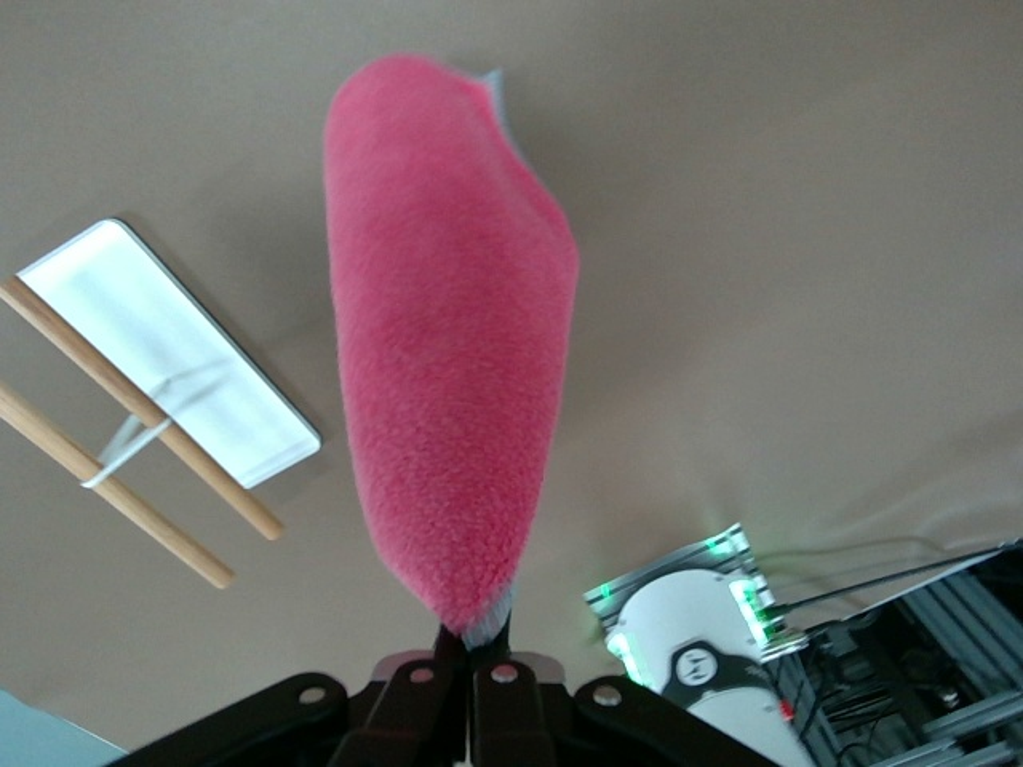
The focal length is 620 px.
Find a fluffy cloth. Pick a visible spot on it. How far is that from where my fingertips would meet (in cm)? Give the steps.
Where the fingertips would meet: at (477, 624), depth ~ 16.4 cm
Fluffy cloth: at (451, 331), depth ~ 15.7 cm
Ahead = object depth - fingertip depth = 15.7 - 16.4 = -0.7 cm
Right of the fingertips ~ -0.6 cm
Down from the fingertips ~ -7.7 cm
Straight-line distance = sqrt(ahead**2 + right**2 + down**2) = sqrt((-0.7)**2 + (-0.6)**2 + (-7.7)**2) = 7.8 cm
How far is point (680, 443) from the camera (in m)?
0.622
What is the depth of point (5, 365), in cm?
48.3
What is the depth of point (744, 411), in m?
0.613
